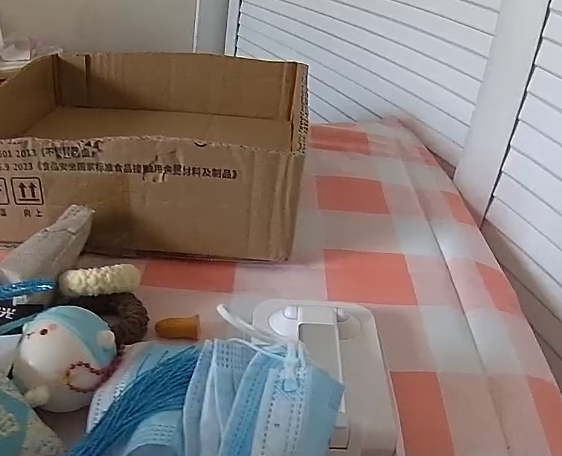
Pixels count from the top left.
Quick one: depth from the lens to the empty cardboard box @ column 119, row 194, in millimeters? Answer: 320 mm.
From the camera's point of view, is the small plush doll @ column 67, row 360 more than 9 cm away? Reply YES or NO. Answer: YES.
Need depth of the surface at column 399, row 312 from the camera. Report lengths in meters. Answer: 0.321 m.
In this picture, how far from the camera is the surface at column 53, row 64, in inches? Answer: 20.2 in.
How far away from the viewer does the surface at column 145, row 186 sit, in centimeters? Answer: 31.7 cm.
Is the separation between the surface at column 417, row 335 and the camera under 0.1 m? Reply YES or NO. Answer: NO.
